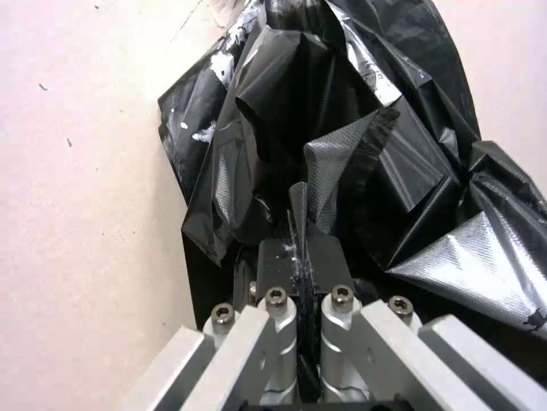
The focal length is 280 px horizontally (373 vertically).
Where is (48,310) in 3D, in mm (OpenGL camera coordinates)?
(-236, -80, -289)

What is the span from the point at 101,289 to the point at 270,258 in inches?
10.23

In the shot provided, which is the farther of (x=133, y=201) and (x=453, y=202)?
(x=133, y=201)

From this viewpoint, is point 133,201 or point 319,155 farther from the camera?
point 133,201

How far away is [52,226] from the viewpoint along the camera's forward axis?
10.82 inches

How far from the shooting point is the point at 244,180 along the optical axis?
0.167m

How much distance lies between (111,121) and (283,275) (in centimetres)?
24.1

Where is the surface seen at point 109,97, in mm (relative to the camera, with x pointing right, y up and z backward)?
(-160, 81, -268)

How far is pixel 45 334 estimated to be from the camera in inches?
11.51

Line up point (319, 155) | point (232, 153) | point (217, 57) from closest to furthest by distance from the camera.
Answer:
point (319, 155), point (232, 153), point (217, 57)

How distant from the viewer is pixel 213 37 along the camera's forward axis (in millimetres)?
283

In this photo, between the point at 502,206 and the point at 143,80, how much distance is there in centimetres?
30.4

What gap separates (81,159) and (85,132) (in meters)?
0.020

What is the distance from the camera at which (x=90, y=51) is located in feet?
0.837

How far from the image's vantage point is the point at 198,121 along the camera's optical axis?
241 millimetres

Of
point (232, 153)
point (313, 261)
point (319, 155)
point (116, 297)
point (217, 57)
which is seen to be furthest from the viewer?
point (116, 297)

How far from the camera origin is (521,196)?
169mm

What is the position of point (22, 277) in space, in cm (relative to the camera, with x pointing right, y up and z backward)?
(-25.1, -5.1, -27.6)

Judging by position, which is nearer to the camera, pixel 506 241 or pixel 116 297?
pixel 506 241

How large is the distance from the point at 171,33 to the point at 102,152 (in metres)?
0.112

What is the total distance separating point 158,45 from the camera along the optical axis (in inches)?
10.71

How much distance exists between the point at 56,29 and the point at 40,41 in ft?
0.052

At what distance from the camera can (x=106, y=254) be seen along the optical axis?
0.296m
